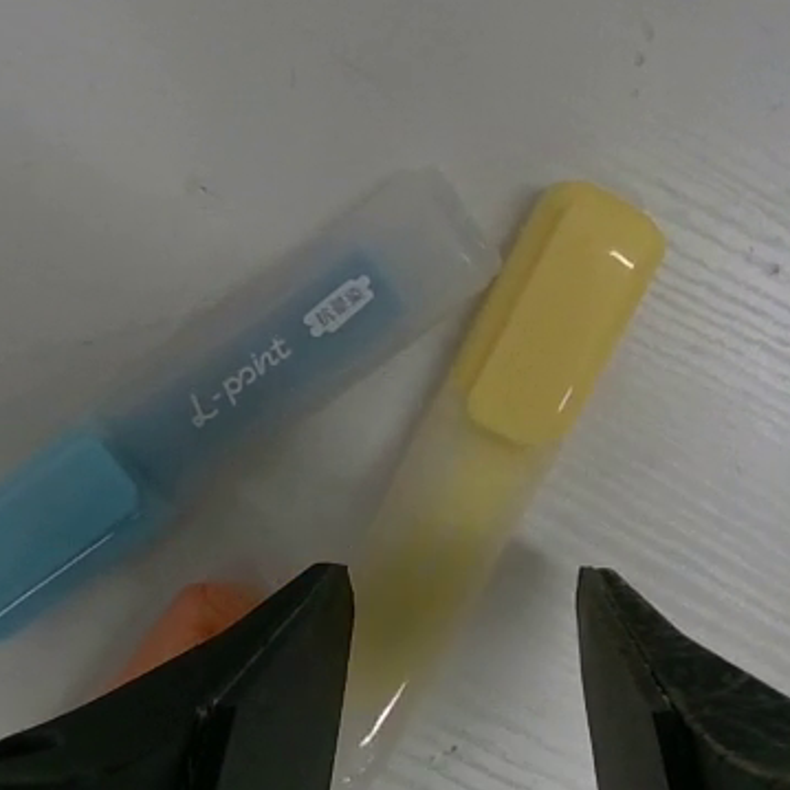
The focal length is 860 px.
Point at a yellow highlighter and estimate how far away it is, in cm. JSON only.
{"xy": [560, 306], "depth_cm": 14.6}
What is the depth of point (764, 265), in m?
0.159
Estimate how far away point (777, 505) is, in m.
0.166
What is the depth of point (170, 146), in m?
0.151
